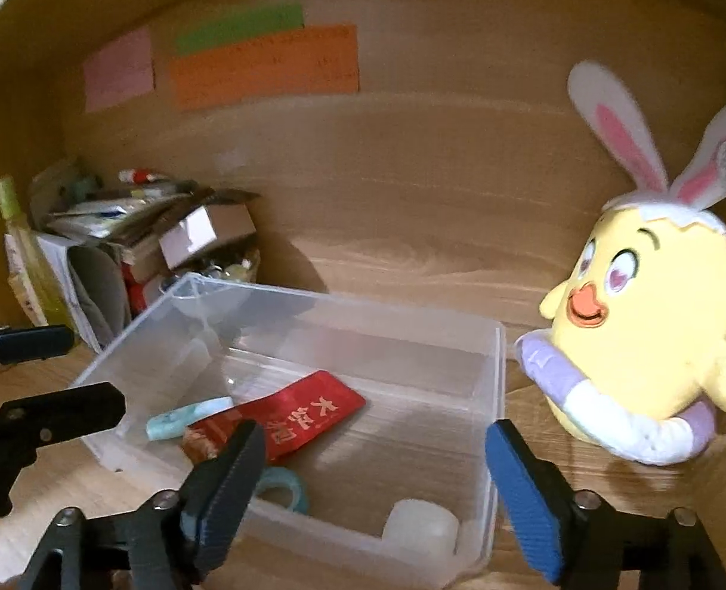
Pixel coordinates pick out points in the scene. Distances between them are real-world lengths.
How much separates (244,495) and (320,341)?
207 millimetres

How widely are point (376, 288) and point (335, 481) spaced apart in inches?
8.13

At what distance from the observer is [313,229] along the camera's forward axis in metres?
0.366

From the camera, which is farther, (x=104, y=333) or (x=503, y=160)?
(x=104, y=333)

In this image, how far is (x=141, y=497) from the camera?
0.648 feet

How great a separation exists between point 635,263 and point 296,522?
0.721ft

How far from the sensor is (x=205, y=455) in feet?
0.660

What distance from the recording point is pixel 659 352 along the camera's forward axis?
15.3 cm

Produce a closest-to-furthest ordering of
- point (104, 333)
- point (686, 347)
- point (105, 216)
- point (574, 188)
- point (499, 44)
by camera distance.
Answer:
point (686, 347) < point (499, 44) < point (574, 188) < point (105, 216) < point (104, 333)

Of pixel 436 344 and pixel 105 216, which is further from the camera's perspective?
pixel 105 216

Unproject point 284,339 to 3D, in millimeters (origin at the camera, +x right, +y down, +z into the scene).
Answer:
(-65, 36, 299)

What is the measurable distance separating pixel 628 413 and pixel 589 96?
219 mm

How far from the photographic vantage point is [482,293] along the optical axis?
0.343 metres

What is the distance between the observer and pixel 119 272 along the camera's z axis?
0.319 m

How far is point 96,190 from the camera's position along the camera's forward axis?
407 millimetres

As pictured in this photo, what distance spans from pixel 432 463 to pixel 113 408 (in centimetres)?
19.6

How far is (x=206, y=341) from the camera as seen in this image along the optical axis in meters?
0.316

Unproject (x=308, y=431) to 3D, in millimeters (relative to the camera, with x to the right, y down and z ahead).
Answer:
(-38, 93, 240)

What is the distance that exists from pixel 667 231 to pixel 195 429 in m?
0.322

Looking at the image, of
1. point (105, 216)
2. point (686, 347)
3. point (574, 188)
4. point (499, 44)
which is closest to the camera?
point (686, 347)

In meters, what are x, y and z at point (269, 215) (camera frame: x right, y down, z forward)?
(-0.097, -0.084, 0.371)

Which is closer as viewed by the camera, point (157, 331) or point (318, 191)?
point (157, 331)

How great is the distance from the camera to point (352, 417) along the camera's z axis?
0.263 meters
